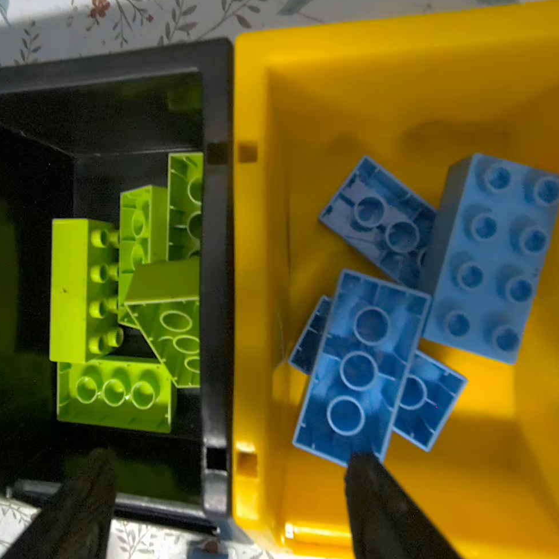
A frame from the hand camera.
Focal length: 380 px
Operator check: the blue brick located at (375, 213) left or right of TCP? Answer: Right.
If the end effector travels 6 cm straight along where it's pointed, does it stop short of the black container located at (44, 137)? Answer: Yes.
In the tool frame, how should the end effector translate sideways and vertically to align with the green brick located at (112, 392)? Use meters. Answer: Left 0.066 m, down 0.062 m.
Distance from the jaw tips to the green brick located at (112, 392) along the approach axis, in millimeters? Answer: 87 mm.
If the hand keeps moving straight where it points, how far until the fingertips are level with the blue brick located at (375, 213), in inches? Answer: 3.7 in.
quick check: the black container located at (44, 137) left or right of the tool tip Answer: Left.
